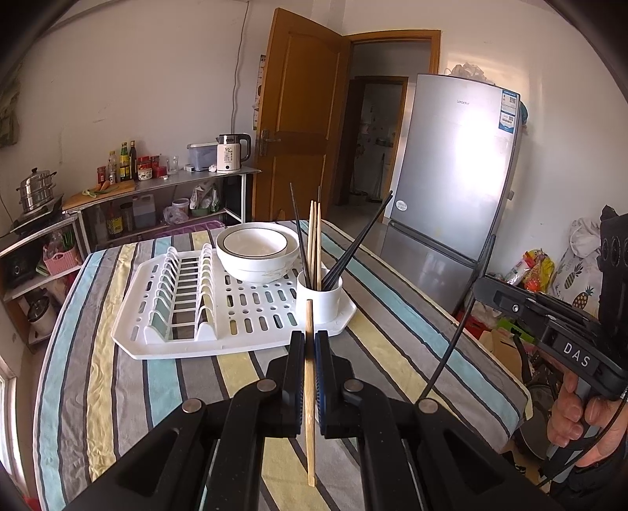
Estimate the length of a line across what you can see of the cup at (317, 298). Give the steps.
True size ≈ 6.4 cm
Edges: (296, 297), (339, 300)
Size in the image = sqrt((339 - 296)^2 + (300 - 297)^2) = 43 px
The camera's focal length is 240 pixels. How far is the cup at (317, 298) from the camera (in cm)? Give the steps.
Depth = focal length * true size / size in the image = 240 * 6.4 / 43 = 35.7 cm
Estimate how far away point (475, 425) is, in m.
0.227
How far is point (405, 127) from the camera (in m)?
2.343
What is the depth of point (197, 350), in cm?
28.3
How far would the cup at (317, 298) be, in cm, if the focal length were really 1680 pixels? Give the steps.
Depth = focal length * true size / size in the image = 1680 * 6.4 / 43 = 250.0 cm
